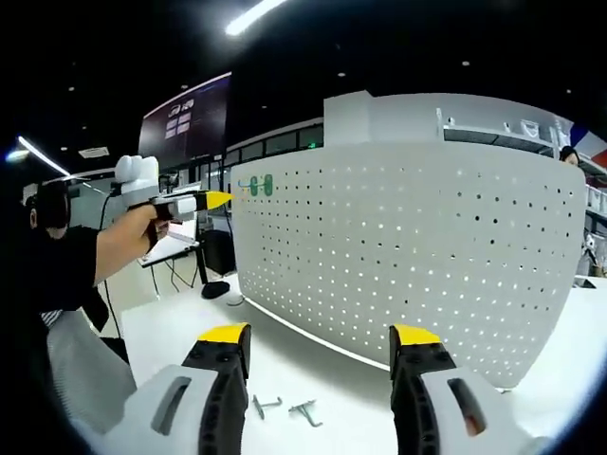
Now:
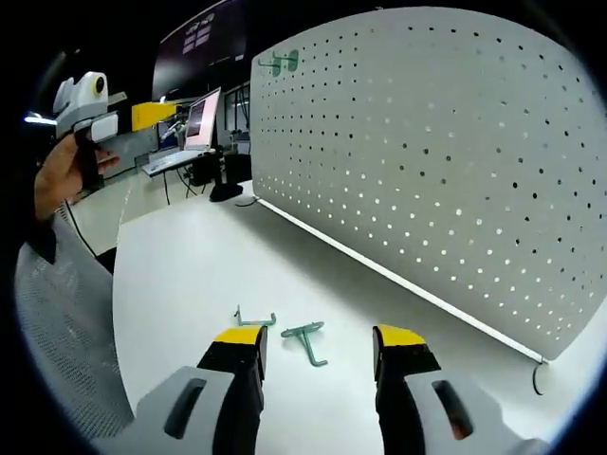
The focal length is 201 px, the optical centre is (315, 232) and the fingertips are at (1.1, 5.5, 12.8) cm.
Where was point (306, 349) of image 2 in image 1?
[306, 416]
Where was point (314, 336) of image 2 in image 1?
[311, 408]
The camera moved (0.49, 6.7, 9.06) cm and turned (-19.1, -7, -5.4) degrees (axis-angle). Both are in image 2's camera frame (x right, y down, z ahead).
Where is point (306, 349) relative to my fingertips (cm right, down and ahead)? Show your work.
In image 1: (306, 416)
Lens distortion: too large to triangulate
Estimated depth ≈ 17.6 cm
Right of the camera ≈ -0.8 cm
Down from the camera ≈ 11.7 cm
From the fingertips = (right, down, depth) - fingertips = (-0.8, 11.7, 17.6) - (1.1, 5.5, 12.8) = (-1.9, 6.2, 4.8) cm
Between the fingers? no
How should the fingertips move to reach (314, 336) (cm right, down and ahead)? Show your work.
In image 1: (311, 408)
Lens distortion: too large to triangulate
Estimated depth ≈ 19.0 cm
Right of the camera ≈ -0.1 cm
Down from the camera ≈ 10.9 cm
From the fingertips = (right, down, depth) - fingertips = (-0.1, 10.9, 19.0) - (1.1, 5.5, 12.8) = (-1.2, 5.4, 6.2) cm
Between the fingers? no
